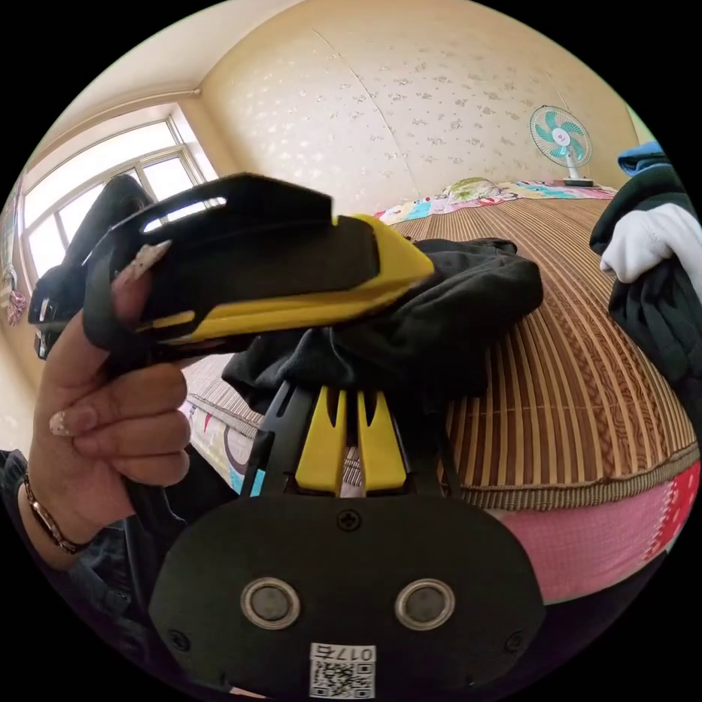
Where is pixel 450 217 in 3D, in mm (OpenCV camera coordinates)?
(333, -451, 587)

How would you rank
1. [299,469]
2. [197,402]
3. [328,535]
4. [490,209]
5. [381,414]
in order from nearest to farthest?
[328,535], [299,469], [381,414], [197,402], [490,209]

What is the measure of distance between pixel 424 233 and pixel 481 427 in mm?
559

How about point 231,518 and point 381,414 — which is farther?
point 381,414

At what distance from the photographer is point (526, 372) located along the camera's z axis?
112 millimetres

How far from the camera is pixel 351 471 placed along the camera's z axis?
120 mm

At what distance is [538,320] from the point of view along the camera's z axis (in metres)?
0.14

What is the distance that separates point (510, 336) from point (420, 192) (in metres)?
1.63

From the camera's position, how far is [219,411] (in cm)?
22.1

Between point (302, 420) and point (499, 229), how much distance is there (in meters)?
0.51

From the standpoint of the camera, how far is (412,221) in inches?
27.47

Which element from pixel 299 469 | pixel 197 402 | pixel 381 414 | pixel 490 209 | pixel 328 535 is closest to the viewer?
pixel 328 535

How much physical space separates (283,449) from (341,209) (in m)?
1.95

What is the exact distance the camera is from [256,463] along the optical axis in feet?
0.20

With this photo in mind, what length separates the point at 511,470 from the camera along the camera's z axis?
3.02 inches

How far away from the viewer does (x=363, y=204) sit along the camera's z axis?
147.7 cm

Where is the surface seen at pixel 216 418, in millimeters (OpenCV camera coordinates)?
(-163, 80, 218)

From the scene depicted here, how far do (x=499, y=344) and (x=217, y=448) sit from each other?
293 mm

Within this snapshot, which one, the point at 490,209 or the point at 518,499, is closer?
the point at 518,499

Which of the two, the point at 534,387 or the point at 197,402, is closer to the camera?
the point at 534,387

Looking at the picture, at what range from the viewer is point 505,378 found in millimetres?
118

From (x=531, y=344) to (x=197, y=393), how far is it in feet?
1.40

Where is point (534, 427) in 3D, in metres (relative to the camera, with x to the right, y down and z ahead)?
(0.101, 0.041, 0.085)
